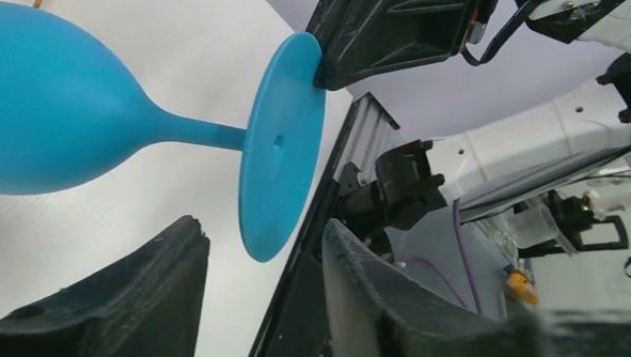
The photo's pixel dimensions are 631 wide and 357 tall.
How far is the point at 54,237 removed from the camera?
34.9cm

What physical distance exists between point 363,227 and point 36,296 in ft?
1.28

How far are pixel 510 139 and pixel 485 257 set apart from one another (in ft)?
1.56

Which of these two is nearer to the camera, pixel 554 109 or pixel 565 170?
pixel 554 109

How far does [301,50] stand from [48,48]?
0.09 metres

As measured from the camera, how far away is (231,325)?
435mm

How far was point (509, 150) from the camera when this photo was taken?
0.51 metres

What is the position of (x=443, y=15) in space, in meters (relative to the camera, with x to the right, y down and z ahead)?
(0.055, -0.070, 0.204)

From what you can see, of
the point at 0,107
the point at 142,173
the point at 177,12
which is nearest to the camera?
the point at 0,107

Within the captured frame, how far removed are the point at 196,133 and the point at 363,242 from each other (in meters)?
0.50

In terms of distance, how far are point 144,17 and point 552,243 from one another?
146.9cm

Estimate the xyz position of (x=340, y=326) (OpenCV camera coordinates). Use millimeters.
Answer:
(5, 34, 108)

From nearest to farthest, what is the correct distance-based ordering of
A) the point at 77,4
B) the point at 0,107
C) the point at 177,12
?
the point at 0,107 < the point at 77,4 < the point at 177,12

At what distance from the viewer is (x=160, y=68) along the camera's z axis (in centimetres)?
51.3

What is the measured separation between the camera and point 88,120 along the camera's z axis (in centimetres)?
15.2

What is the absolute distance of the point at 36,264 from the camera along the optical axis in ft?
1.09

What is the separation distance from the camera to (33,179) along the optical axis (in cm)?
15.9

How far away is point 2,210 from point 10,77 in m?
0.24

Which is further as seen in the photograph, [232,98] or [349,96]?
[349,96]

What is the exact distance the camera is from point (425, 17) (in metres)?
0.20

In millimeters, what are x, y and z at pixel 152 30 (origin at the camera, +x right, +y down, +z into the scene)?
(-193, -175, 529)

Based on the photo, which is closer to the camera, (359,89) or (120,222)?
(120,222)

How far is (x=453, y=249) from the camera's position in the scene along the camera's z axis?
0.84 meters
